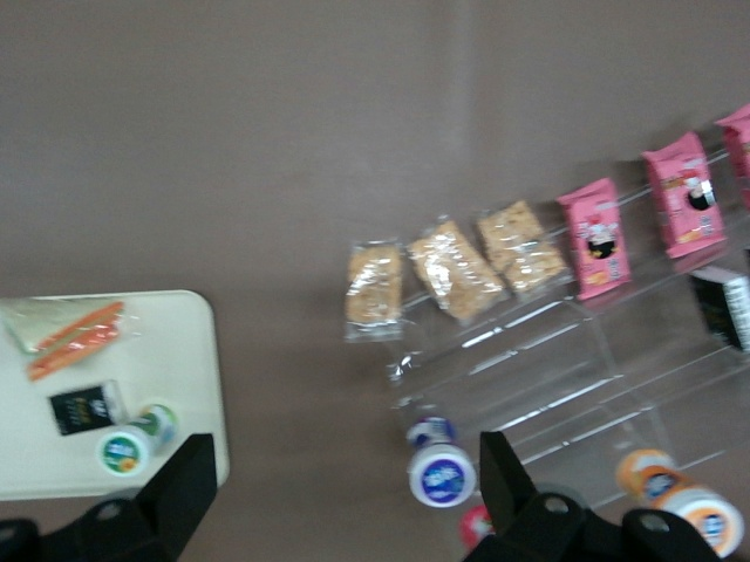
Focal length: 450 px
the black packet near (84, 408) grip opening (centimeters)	5.2
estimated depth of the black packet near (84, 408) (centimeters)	55.1
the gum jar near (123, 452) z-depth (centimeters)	50.0
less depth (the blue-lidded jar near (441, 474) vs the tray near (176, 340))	blue-lidded jar
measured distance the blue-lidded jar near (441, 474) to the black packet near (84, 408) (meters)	0.443
